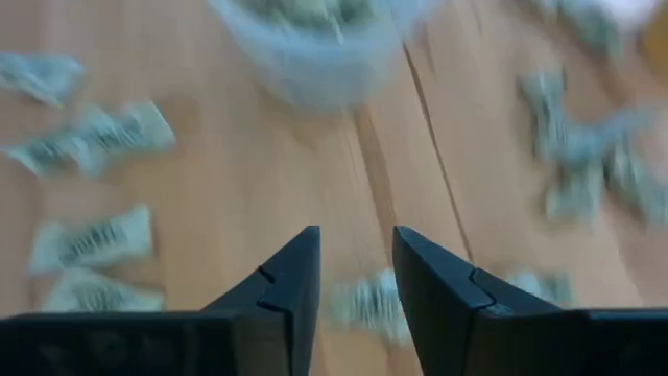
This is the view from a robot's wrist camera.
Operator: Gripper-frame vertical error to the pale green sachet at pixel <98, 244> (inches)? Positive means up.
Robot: -1.3
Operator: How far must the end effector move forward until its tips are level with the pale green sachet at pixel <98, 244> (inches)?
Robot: 2.1
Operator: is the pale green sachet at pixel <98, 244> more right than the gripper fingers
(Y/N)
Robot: N
